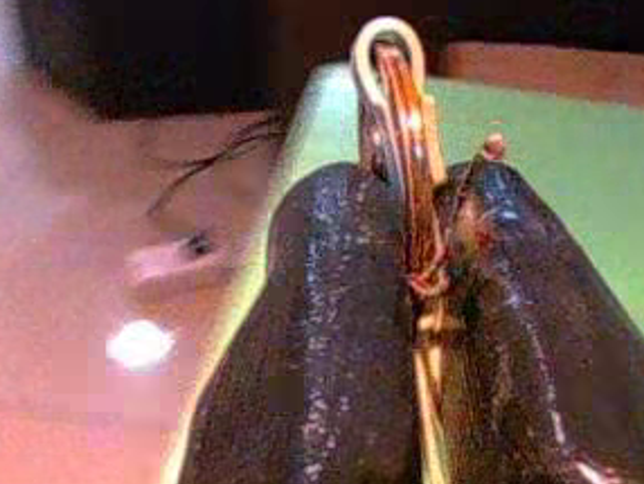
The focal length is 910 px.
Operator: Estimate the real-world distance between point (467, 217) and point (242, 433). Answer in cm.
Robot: Somewhere around 3.0 cm.
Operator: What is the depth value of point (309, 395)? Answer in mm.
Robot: The camera is 64 mm from point (309, 395).
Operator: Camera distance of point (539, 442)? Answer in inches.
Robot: 2.4 in.
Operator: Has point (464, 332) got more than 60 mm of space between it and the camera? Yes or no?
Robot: Yes
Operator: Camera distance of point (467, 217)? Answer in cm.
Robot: Estimated at 8.2 cm.
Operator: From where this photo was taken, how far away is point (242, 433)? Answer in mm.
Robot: Around 63 mm.
